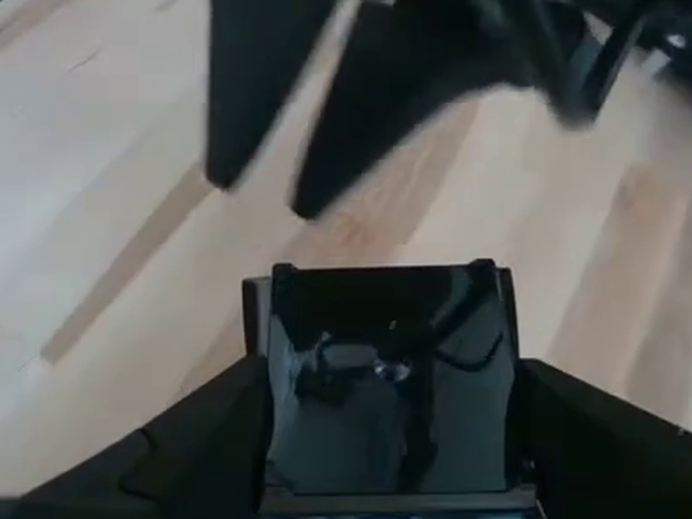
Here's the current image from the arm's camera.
(1) Does the spot at pixel (11,296) or the spot at pixel (645,477) sit farther from the camera?
Solution: the spot at pixel (11,296)
(2) Estimate, in the real 3D scene, the distance from the spot at pixel (645,477) to the spot at pixel (243,433). [centimetres]
Solution: around 5.4 cm
(3) Estimate how far from the lens the spot at pixel (243,433) is. [centimetres]
Solution: around 8.4 cm
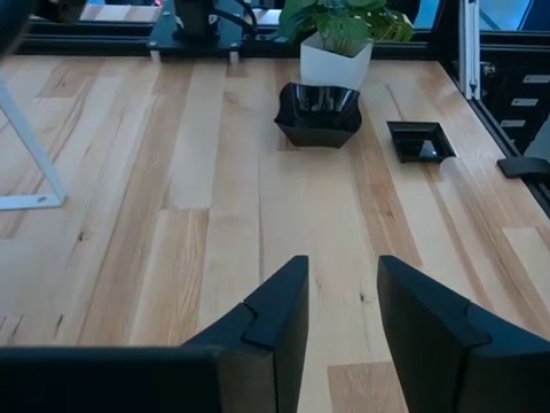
(4) Does the spot at pixel (92,241) or the spot at pixel (50,132) sit farther from the camera?
Solution: the spot at pixel (50,132)
(5) Estimate, in the real 3D scene, the distance from the spot at pixel (50,132) to the spot at pixel (335,355). [centimetres]
Solution: around 37.5 cm
(6) Estimate how far from the lens the spot at pixel (100,316) is. [centimetres]
Solution: around 27.2 cm
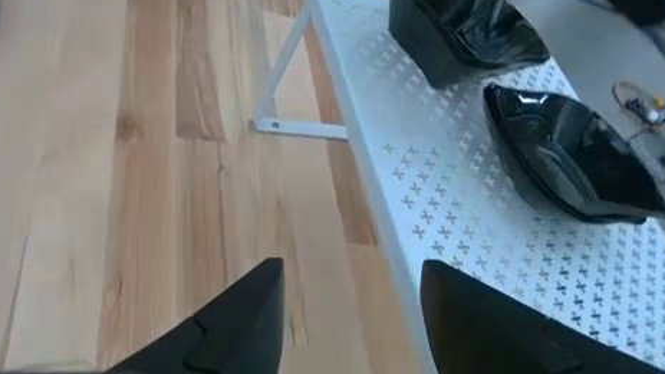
(7) Does the spot at pixel (194,262) or the spot at pixel (573,30) sit farther from the camera?
Solution: the spot at pixel (573,30)
(8) Estimate, in the real 3D scene, the distance from the spot at pixel (242,295) to the spot at pixel (575,25). [centimetres]
Solution: around 396.4 cm
(9) Estimate how far from the lens the spot at pixel (242,295) is. [centimetres]
Solution: around 8.3 cm
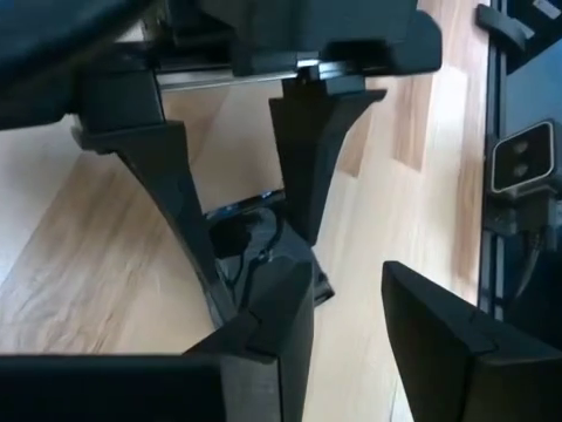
(10) Does the spot at pixel (317,349) or the spot at pixel (25,394) sit farther from the camera?
Solution: the spot at pixel (317,349)
(11) Estimate, in the real 3D scene, the distance from the spot at pixel (25,394) to the spot at pixel (317,349). [centimetres]
Solution: around 16.0 cm
(12) Estimate how far from the lens the spot at pixel (497,50) is. [centimetres]
Solution: around 32.4 cm
